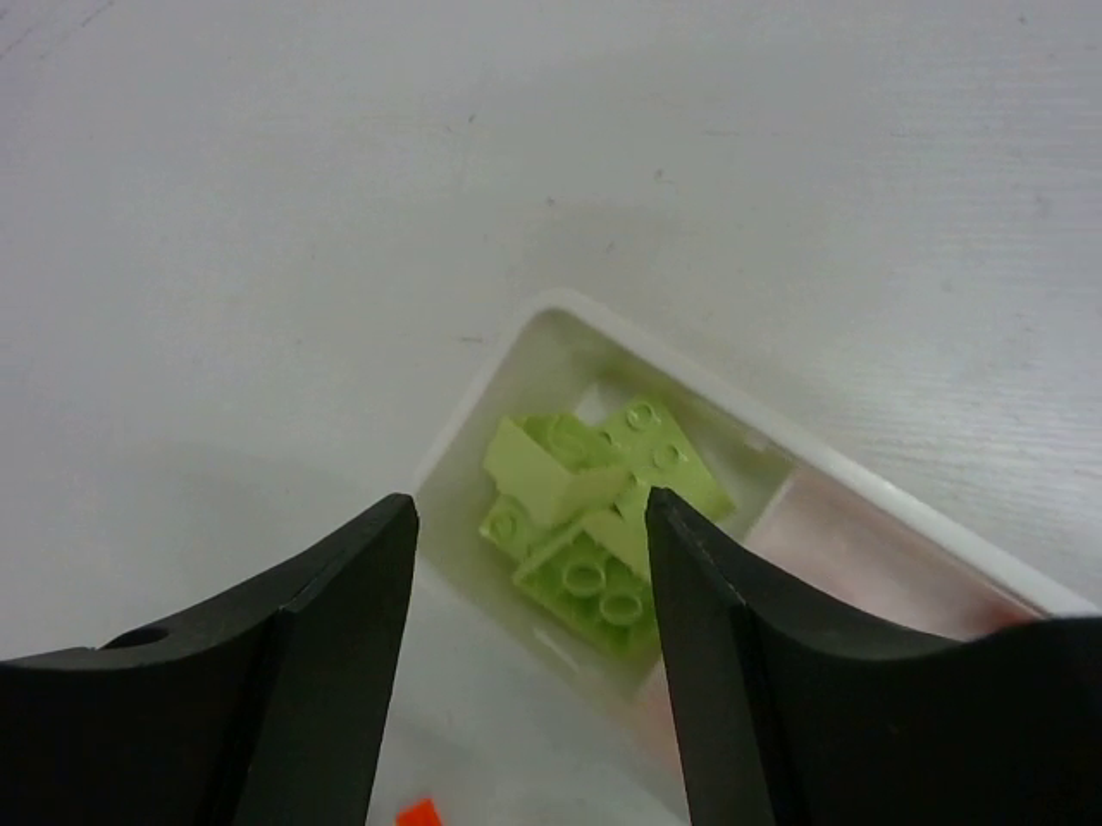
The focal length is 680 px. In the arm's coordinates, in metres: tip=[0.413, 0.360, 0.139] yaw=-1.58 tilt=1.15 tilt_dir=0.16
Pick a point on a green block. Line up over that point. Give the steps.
Green block: at (575, 577)
Going straight down, the gripper lands at: (605, 527)
Gap right in the image ~ -0.012 m
Gap up in the image ~ -0.014 m
Image right, in the arm's axes = (cos(yaw), sin(yaw)) = (cos(-1.58), sin(-1.58)) = (-0.009, -1.000)
Image up, in the arm's axes = (-sin(yaw), cos(yaw)) = (1.000, -0.009)
Move = gap right * image right + gap up * image up = -0.012 * (-0.009, -1.000) + (-0.014) * (1.000, -0.009) = (-0.014, 0.012) m
Target = tip + move = (0.413, 0.360) + (-0.014, 0.012) = (0.399, 0.372) m
Distance to move = sqrt((-0.014)**2 + 0.012**2) = 0.018 m
Already lined up (within 0.02 m)? 0.018 < 0.02, so yes
